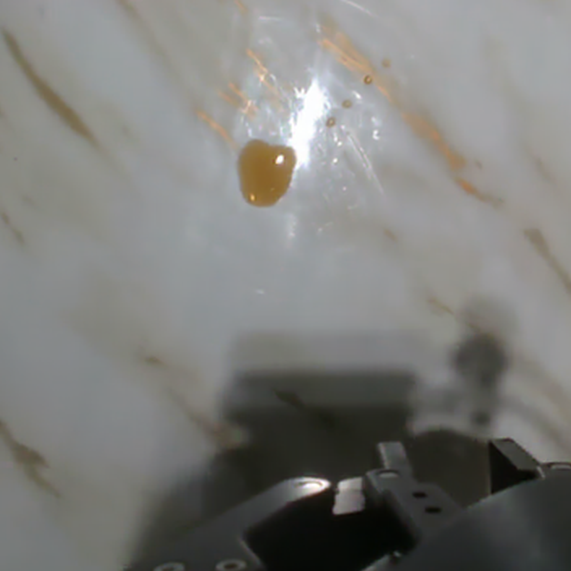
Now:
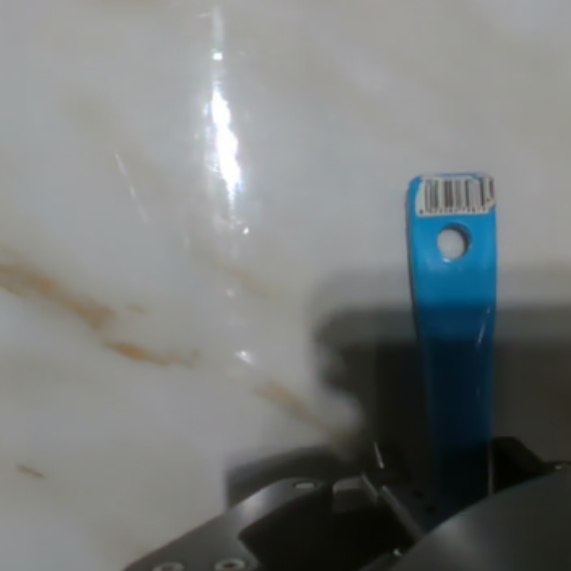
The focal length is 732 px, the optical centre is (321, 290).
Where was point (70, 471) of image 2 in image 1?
[412, 242]
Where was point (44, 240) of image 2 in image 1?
[444, 110]
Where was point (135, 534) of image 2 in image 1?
[434, 290]
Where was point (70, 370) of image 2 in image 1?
[432, 187]
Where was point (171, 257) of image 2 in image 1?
[508, 142]
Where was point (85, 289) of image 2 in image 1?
[456, 145]
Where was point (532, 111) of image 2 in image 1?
out of view
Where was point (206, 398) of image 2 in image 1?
[499, 228]
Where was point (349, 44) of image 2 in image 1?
out of view
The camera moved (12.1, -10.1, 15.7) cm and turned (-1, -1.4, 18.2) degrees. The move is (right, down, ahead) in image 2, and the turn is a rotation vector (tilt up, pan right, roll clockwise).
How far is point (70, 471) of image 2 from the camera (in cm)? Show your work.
Same point in image 1: (412, 242)
Lens distortion: small
Without the rotation = (412, 242) rotated by (1, 1.4, -18.2) degrees = (408, 200)
Shift in x = 408 − 70 = 338 px
Pixels from centre = 408 − 321 = 87 px
Depth = (focal length × move right − pixels from centre × move ahead) / shift = (732 × 12.1 − 87 × 15.7) / 338 = (8857.2 − 1365.9) / 338 = 7491.3 / 338 = 22.2 cm
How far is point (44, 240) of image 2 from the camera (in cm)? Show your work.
Same point in image 1: (444, 110)
Lens distortion: small
Without the rotation = (444, 110) rotated by (1, 1.4, -18.2) degrees = (398, 63)
Shift in x = 398 − 44 = 354 px
Pixels from centre = 398 − 321 = 77 px
Depth = (focal length × move right − pixels from centre × move ahead) / shift = (732 × 12.1 − 77 × 15.7) / 354 = (8857.2 − 1208.9) / 354 = 7648.3 / 354 = 21.6 cm
